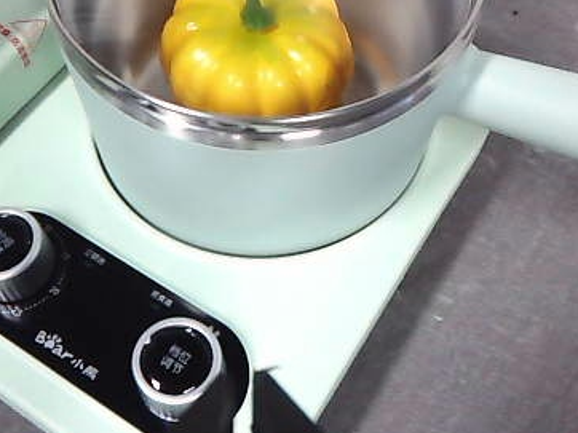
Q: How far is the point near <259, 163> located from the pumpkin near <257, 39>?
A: The distance is about 0.075 m.
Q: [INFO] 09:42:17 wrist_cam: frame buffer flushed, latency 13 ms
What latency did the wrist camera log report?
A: The log reported a latency of 13 ms.
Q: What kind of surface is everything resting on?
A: A grey, mottled surface
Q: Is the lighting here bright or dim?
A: Bright, with some glare
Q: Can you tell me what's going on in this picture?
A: A yellow pumpkin-like vegetable sits inside a pale green pot on a matching appliance with black-faced control knobs.
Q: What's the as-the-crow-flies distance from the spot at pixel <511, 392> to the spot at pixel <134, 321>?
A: I get 0.173 m.
